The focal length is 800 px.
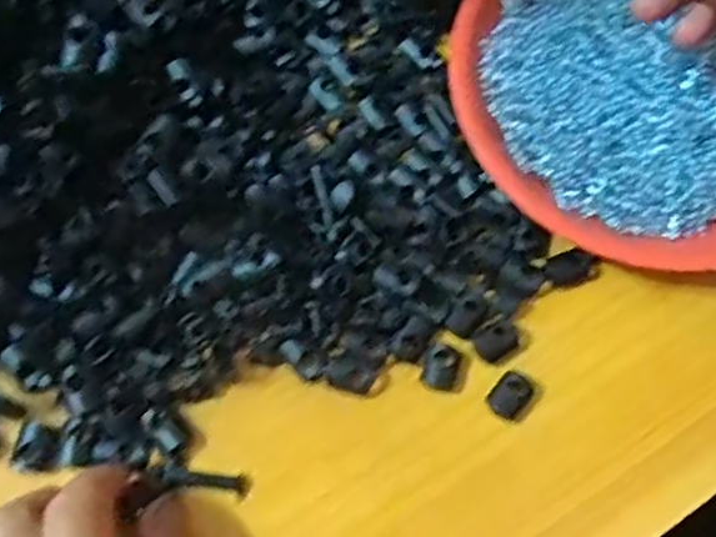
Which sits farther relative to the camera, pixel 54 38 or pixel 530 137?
pixel 530 137

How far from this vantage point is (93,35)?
33.6cm

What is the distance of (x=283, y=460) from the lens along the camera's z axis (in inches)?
13.14

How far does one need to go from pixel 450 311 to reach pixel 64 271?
163 mm

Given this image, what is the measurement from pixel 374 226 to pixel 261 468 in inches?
4.60

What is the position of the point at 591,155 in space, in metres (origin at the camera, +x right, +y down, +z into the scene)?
(0.107, -0.052, 0.364)

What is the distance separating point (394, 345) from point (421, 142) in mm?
101

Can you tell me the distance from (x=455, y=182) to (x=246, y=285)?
0.357 feet

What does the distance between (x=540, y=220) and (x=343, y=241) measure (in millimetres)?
87

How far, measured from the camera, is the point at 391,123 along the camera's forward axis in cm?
38.8

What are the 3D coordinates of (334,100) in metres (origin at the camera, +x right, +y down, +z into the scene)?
(-0.011, -0.082, 0.391)

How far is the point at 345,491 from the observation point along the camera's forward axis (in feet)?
1.077

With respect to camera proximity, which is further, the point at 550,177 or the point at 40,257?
the point at 550,177

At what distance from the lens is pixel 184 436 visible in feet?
1.097

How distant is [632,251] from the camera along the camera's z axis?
34.8cm

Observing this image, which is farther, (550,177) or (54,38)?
(550,177)

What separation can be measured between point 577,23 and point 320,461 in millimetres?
240

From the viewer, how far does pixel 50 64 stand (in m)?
0.328

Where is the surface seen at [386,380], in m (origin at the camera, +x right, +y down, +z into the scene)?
(0.012, 0.048, 0.344)

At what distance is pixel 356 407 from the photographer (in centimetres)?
34.0

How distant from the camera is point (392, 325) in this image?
1.135 feet
